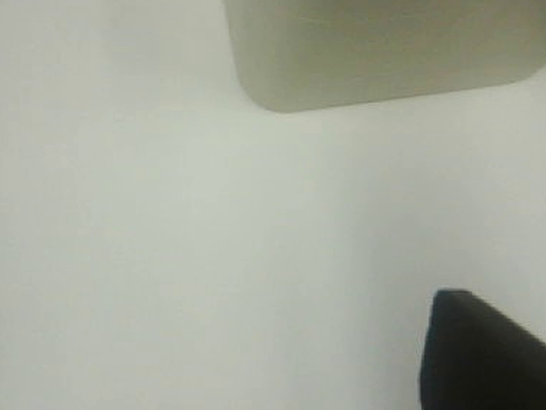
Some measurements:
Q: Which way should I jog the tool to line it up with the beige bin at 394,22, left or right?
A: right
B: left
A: A
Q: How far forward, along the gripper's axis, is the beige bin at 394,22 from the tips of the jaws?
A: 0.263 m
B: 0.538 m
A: A
